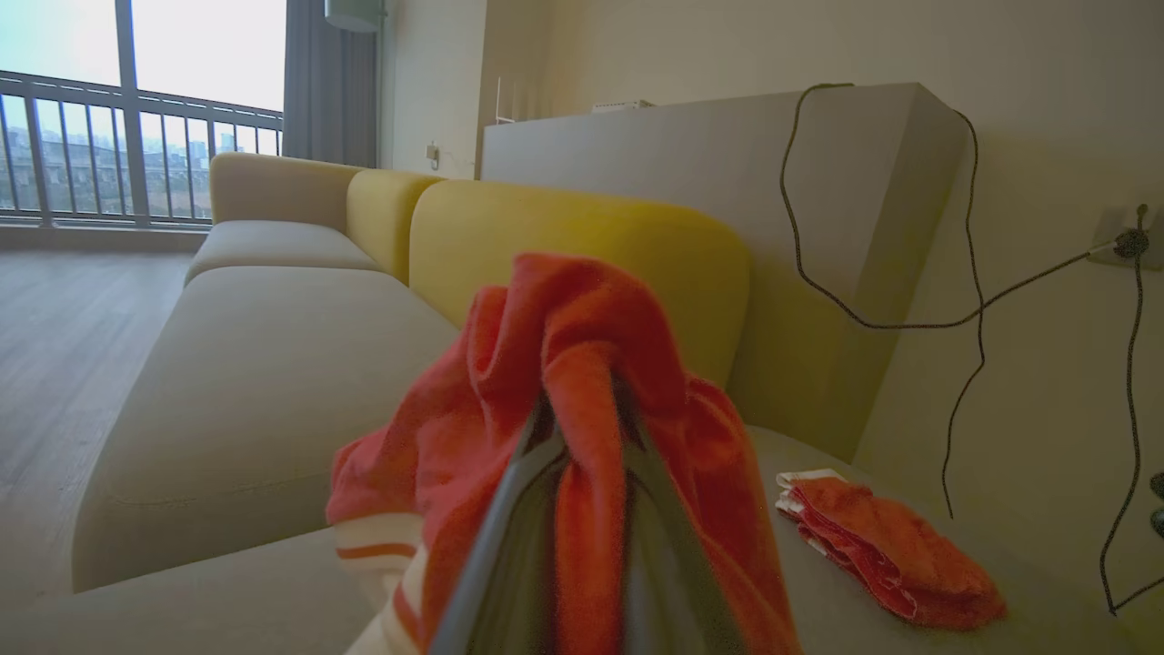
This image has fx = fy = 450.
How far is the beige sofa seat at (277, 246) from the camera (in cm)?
161.0
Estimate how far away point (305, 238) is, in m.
1.837
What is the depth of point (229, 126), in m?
2.914
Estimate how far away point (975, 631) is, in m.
0.351
